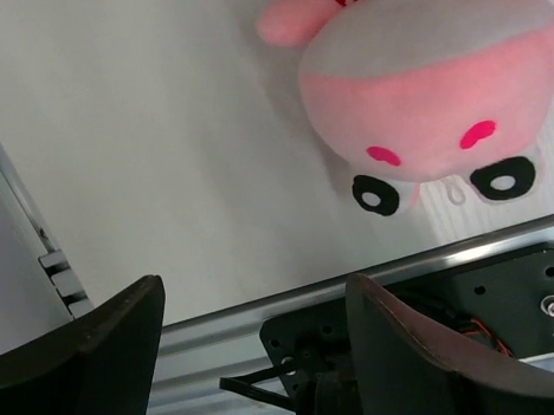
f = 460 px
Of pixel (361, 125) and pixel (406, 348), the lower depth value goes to pixel (406, 348).
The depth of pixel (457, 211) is 28.6 centimetres.
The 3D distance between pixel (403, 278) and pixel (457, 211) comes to 5.6 centimetres.
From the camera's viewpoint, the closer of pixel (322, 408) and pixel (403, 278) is pixel (322, 408).
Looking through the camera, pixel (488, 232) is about 28.8 centimetres away.
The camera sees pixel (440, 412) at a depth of 7.3 centimetres.
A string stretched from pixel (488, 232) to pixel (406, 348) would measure 22.5 centimetres.
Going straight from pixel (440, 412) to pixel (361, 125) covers 14.1 centimetres.
